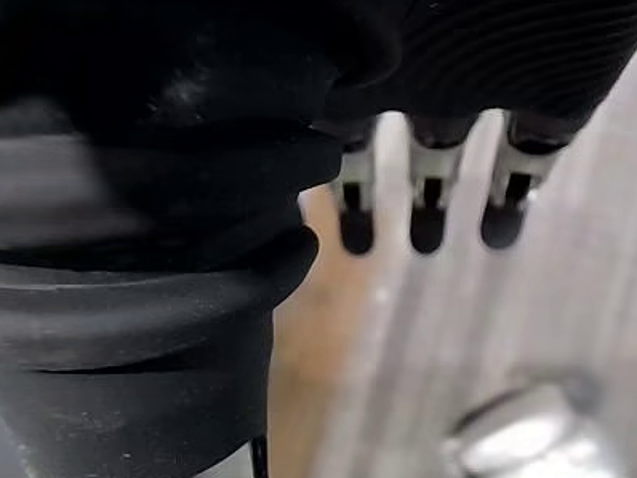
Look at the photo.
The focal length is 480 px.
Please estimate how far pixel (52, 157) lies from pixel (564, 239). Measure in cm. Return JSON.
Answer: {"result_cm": 60.6}
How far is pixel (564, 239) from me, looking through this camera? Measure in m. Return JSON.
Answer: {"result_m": 0.565}
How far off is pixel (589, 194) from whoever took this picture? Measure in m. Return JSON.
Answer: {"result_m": 0.566}
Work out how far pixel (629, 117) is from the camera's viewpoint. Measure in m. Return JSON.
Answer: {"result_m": 0.571}
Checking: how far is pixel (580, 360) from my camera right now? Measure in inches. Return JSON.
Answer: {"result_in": 20.3}
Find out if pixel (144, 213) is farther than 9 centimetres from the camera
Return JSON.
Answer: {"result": false}
